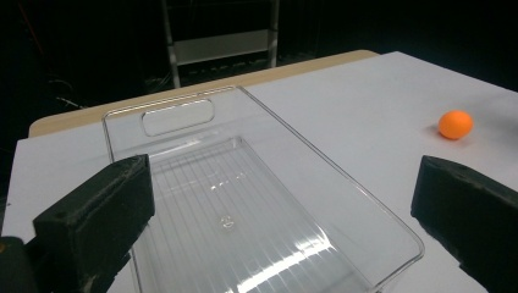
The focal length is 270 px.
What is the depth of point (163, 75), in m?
1.732
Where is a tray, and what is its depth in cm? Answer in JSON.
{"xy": [266, 225], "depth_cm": 26.2}
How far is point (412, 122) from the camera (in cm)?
42.3
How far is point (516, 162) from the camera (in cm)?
35.1
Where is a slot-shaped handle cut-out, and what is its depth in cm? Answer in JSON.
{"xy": [164, 120], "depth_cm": 40.6}
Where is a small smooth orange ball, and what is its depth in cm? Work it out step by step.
Position in the image: (456, 121)
Edge pixels: (456, 110), (456, 138)
Size in the image = 138 − 110 = 28 px
Actual size ≈ 4.0 cm
Depth = focal length × actual size ÷ size in the image = 270 × 4.0 ÷ 28 = 38.6 cm
